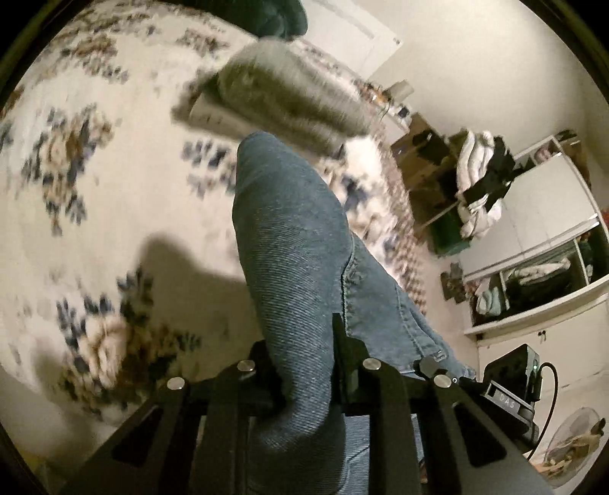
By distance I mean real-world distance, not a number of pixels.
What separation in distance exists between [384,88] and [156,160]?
1.870 metres

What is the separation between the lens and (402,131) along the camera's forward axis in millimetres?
1459

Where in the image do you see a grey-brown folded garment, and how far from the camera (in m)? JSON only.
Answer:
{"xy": [274, 103], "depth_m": 0.314}

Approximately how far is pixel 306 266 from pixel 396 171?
82.0 cm

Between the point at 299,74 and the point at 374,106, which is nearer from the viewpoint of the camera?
the point at 299,74

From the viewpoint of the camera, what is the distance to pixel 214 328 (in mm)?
271

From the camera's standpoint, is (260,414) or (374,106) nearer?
(260,414)

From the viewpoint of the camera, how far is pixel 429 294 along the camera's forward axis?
1.652 m

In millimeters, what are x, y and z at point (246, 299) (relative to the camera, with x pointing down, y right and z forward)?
(56, -82, 309)

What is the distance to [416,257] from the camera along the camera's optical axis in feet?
2.050

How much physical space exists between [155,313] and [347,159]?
0.554 meters

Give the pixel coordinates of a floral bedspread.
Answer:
(95, 183)

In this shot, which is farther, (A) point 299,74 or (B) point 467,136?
(B) point 467,136

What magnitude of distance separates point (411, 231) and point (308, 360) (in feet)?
2.173

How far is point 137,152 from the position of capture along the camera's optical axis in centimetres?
26.0

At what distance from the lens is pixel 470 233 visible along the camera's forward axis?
1.456 meters

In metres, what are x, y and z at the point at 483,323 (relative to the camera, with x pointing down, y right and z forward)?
(0.680, 1.857, 1.849)

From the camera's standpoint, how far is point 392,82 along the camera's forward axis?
135.8 cm

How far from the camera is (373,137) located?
0.780m
